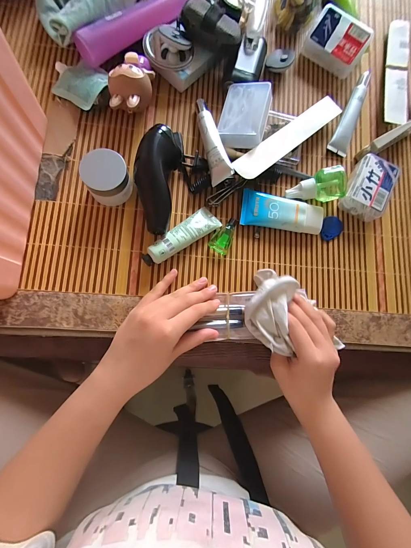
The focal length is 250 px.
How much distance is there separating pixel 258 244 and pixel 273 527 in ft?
0.99

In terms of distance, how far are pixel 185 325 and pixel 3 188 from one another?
0.24 meters

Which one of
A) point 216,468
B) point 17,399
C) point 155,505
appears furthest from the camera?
point 216,468

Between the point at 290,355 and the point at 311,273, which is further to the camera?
the point at 311,273

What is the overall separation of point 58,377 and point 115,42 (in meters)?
0.49

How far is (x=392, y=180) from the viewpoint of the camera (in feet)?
1.16

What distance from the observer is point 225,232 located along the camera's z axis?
1.148 ft

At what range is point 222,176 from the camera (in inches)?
12.68

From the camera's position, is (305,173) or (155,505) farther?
(305,173)

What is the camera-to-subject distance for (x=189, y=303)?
0.30 meters

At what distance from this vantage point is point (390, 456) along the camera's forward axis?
353mm

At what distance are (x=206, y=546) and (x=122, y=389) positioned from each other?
0.15 m

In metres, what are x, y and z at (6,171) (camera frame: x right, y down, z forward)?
(-0.212, -0.109, 0.271)

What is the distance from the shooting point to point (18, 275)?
0.30m

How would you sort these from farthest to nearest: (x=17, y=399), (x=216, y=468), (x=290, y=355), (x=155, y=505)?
(x=216, y=468) > (x=17, y=399) > (x=290, y=355) > (x=155, y=505)

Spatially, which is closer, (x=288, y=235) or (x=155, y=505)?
(x=155, y=505)

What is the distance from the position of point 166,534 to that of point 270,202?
36.3 centimetres

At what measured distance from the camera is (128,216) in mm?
336

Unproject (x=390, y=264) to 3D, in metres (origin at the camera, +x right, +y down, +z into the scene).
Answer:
(0.267, -0.013, 0.366)

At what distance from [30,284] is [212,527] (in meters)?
0.31

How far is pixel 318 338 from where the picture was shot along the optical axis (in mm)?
294

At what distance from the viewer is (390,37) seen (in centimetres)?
41.0

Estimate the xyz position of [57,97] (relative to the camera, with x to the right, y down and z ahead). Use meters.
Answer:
(-0.200, -0.239, 0.344)
